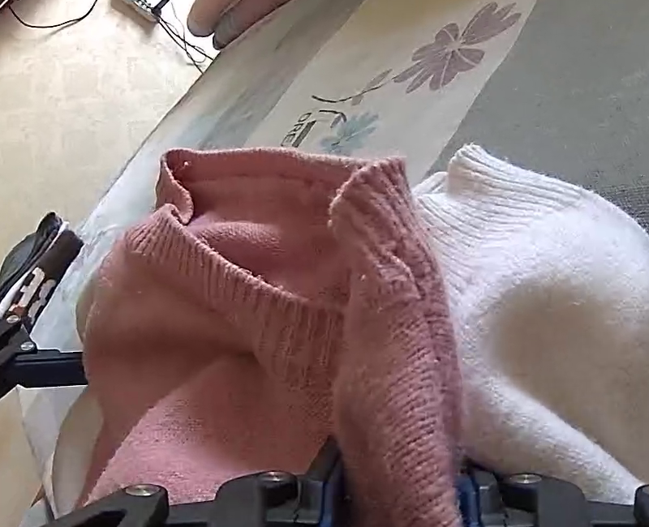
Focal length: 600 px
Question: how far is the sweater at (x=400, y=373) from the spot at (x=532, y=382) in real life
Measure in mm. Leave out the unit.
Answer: 26

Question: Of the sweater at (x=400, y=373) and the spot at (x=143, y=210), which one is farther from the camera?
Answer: spot at (x=143, y=210)

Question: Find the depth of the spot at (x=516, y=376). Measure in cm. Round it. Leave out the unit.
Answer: 11

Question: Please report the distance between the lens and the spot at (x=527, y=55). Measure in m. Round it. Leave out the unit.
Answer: 0.32

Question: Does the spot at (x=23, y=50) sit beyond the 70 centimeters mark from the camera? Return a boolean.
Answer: True

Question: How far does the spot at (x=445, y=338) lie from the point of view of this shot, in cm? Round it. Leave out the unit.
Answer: 11

